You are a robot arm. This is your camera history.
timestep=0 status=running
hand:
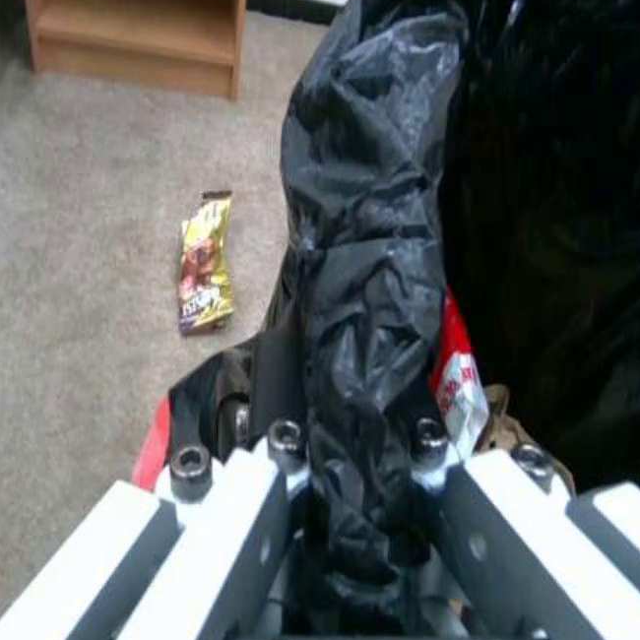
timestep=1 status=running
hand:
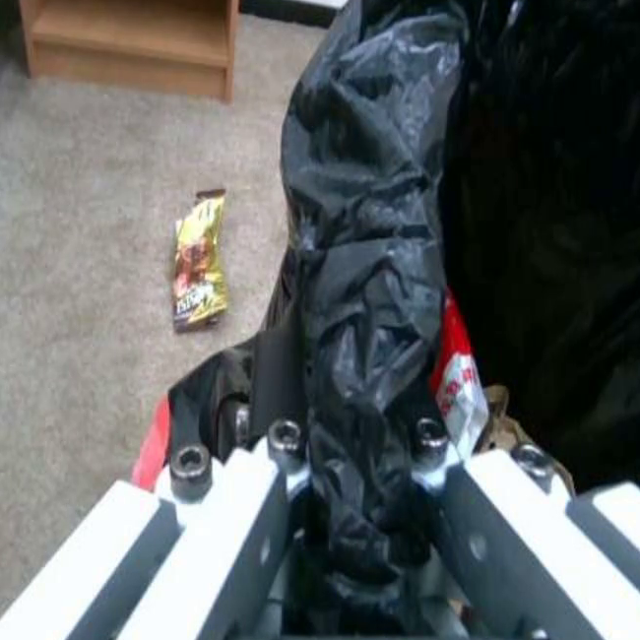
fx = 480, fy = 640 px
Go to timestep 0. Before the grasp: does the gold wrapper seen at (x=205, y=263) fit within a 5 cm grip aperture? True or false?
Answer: false
